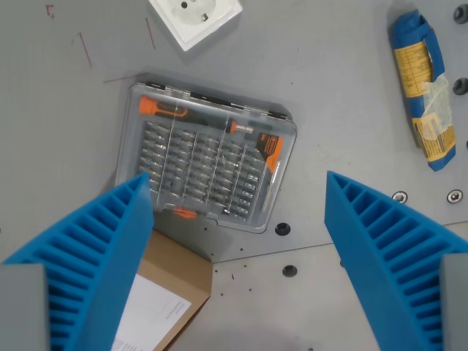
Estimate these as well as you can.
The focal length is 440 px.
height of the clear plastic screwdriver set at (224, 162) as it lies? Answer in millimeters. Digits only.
25
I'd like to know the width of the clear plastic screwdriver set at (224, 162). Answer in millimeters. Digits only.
170
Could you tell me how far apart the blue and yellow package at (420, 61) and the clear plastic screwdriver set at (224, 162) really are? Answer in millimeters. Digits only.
207
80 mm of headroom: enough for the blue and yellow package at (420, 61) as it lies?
yes
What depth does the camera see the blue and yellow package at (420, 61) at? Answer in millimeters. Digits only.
407
